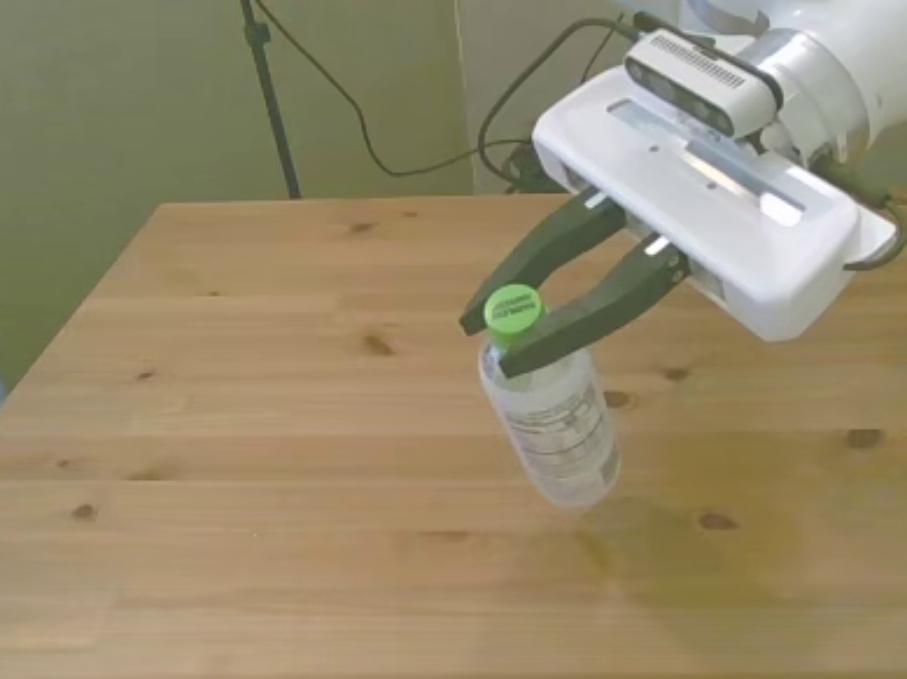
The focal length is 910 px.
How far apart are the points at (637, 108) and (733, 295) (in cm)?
14.3
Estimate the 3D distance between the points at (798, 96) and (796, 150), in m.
0.027
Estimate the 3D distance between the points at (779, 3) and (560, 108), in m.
0.133
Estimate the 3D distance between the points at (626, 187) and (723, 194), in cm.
5.2
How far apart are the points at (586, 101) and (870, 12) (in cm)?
16.0
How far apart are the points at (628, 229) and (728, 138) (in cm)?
7.3
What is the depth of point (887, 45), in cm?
47.2
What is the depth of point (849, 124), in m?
0.466
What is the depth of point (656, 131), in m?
0.498
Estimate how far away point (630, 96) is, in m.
0.519
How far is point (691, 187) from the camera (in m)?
0.459
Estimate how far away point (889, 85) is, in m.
0.476
